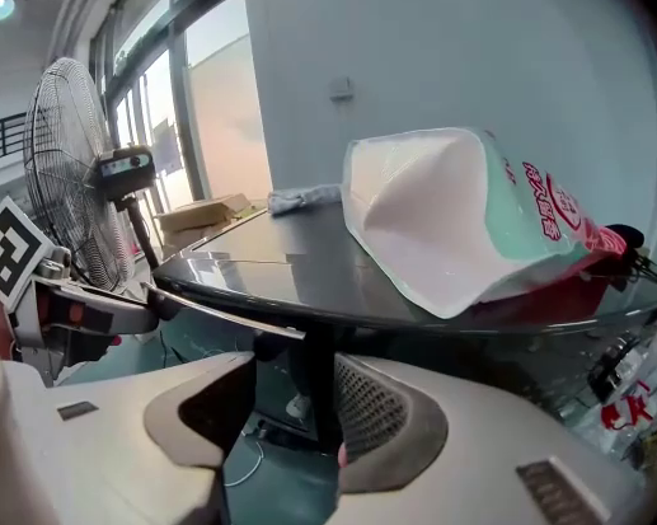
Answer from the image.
Camera-to-spot at (294, 406) range?
~10.7 cm.
the spot at (322, 299) or the spot at (235, 195) nearer to camera
The spot at (322, 299).
Guess how far the spot at (142, 324) is from the lens.
~12.9 cm.
Say whether the spot at (244, 120) sits closer to the lens than the spot at (225, 160) does. Yes or no?
Yes.
Can you tell how far the spot at (304, 205) is from the camera?
~34.0 cm.
